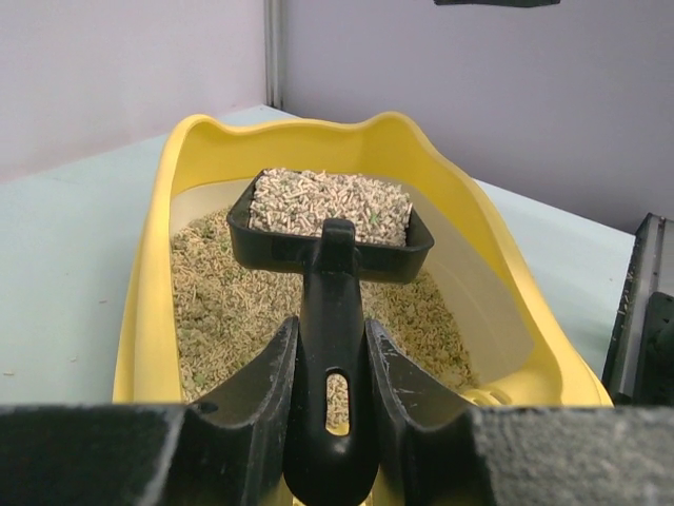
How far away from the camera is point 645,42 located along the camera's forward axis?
20.04 inches

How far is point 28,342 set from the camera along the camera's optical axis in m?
0.343

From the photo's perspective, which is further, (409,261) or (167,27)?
(167,27)

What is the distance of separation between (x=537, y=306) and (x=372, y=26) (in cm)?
61.5

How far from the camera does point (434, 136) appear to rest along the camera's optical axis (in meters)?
0.731

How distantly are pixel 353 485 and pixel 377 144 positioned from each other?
0.363m

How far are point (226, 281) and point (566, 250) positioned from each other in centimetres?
41.7

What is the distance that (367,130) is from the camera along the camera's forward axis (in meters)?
0.401

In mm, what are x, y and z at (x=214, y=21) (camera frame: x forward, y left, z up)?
(700, 217, 403)

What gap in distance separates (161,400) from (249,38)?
75.7 cm

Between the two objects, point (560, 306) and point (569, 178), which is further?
point (569, 178)

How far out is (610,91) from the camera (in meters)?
0.552

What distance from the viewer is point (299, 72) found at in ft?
2.734

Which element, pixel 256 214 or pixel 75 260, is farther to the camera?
pixel 75 260

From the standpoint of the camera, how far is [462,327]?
37.5cm

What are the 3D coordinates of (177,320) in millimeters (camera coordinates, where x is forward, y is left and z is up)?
(339, 135, -54)

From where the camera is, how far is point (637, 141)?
56.1 cm

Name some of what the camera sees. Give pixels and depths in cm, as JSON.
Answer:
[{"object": "litter box", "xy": [212, 138], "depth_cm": 35.6}, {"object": "scoop", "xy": [329, 258], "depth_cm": 15.3}]
